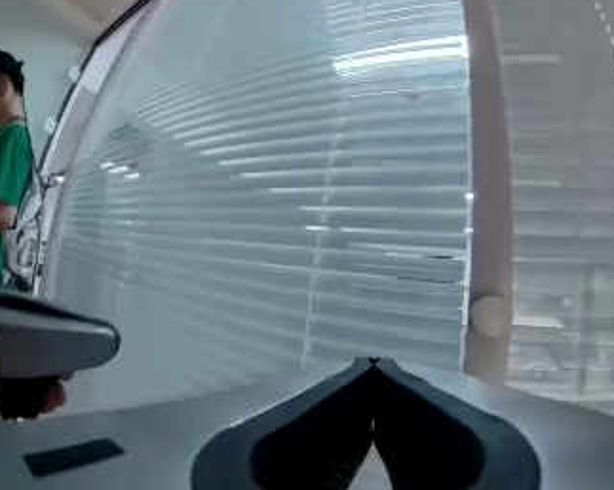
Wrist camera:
more distant of point (227, 339) / point (337, 314):
point (227, 339)
point (518, 308) to point (286, 359) straight line:
21cm
3D distance between point (337, 314) and point (529, 130):
24cm
camera-to-point (255, 285) distance:
32cm
farthest of point (518, 308) and point (139, 90):
point (139, 90)
nearer item, point (286, 359) vs point (529, 130):
point (529, 130)
